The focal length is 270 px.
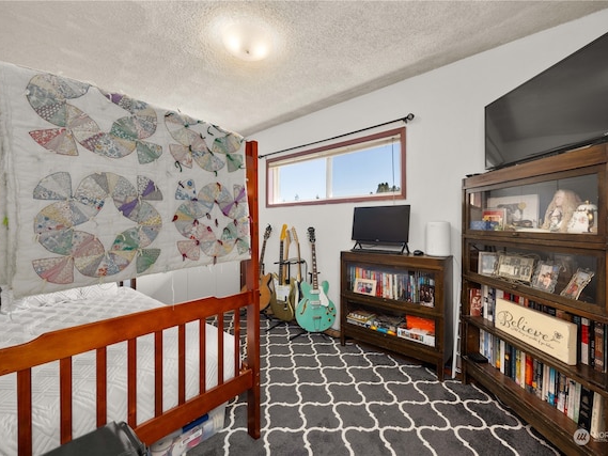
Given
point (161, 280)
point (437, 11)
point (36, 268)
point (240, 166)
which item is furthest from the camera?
point (161, 280)

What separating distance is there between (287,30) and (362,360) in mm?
2577

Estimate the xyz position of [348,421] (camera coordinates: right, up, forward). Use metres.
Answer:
(0.27, -1.16, 1.62)

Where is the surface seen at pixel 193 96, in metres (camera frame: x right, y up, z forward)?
(-1.10, 1.32, 2.73)

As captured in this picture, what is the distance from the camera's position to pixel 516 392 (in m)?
1.54

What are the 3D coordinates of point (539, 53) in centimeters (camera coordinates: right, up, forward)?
(161, 119, 180)

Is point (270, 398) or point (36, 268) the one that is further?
point (270, 398)

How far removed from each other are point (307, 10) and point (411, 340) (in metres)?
2.43

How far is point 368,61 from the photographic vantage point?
2.13 metres

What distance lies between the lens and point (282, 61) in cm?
212

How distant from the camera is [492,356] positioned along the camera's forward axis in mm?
1831

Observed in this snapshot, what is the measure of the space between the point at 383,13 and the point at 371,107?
1.09 meters

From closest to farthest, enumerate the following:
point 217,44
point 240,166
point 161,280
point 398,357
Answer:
1. point 240,166
2. point 217,44
3. point 398,357
4. point 161,280

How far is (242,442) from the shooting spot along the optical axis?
148 centimetres

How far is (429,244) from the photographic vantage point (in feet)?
7.04

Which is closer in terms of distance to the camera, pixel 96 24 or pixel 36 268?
pixel 36 268

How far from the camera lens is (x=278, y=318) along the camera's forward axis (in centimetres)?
325

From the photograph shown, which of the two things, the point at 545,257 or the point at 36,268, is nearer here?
the point at 36,268

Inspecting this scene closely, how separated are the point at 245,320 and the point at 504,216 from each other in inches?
109

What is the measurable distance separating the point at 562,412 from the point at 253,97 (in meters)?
3.27

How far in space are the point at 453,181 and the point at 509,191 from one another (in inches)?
21.9

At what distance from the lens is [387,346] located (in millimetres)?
2271

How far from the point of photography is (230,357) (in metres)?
1.45
